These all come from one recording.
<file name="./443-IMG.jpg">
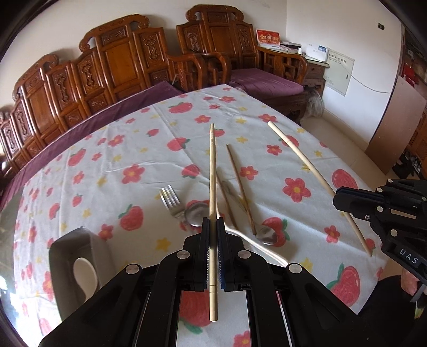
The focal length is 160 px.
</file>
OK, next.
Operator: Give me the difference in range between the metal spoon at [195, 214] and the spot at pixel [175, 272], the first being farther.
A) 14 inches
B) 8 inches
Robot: B)
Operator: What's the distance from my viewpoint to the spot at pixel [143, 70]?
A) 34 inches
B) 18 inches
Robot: A)
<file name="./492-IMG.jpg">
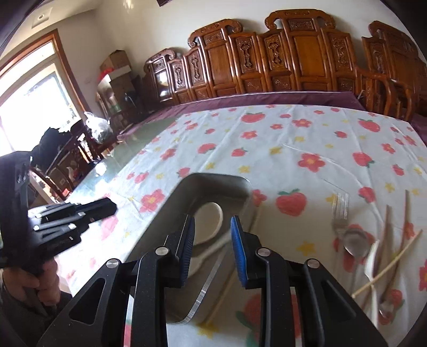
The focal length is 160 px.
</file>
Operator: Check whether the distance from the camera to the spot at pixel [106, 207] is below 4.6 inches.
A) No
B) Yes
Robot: A)
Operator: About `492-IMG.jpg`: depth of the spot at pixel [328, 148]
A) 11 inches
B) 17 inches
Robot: A)
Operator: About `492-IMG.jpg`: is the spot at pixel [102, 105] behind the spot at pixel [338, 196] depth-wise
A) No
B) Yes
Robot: B)
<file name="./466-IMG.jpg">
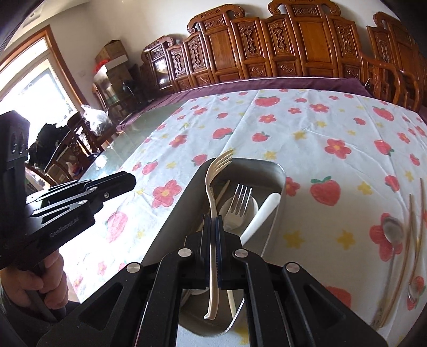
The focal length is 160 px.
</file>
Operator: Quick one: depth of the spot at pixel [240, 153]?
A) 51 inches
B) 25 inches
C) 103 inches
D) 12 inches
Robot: D)
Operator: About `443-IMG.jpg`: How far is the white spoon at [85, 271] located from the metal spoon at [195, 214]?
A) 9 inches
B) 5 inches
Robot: A)
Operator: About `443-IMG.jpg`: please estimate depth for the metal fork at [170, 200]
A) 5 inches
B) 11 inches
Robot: B)
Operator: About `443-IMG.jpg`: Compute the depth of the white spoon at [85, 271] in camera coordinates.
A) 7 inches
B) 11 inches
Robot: A)
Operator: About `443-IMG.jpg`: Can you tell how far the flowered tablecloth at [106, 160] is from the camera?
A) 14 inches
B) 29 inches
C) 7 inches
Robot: A)
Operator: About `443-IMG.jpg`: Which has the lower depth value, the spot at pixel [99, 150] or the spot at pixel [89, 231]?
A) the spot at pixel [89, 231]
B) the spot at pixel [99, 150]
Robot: A)
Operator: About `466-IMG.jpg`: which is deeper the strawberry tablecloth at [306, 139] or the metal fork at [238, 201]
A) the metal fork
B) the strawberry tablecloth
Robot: B)
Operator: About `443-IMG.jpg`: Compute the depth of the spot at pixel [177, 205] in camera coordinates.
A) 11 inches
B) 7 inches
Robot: A)
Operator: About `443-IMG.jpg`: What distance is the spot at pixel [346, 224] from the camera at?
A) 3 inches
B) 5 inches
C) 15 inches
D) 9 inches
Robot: D)
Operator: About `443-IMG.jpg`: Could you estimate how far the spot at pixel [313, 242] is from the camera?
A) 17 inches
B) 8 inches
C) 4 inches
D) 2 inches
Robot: B)
